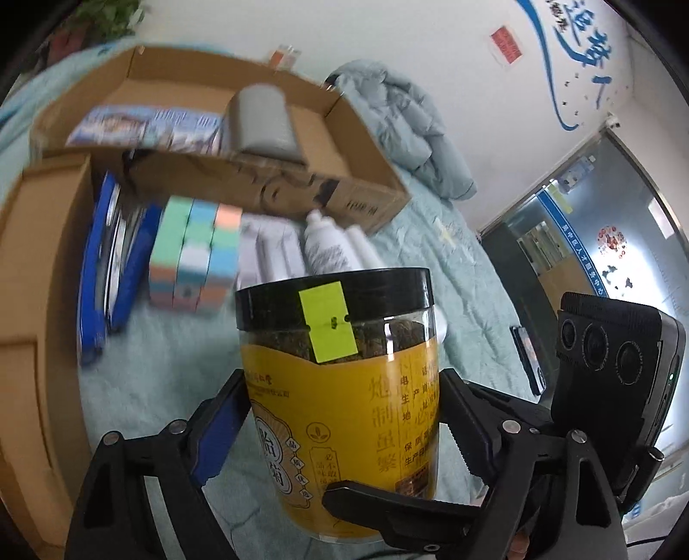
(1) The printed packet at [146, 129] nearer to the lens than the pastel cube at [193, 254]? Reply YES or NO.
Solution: NO
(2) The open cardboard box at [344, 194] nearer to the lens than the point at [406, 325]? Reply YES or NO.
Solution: NO
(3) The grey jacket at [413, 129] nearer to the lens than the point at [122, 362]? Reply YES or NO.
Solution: NO
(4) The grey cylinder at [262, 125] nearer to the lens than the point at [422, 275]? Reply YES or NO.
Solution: NO
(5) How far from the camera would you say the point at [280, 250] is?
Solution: ~9.4 in
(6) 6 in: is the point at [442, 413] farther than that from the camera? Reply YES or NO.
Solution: NO
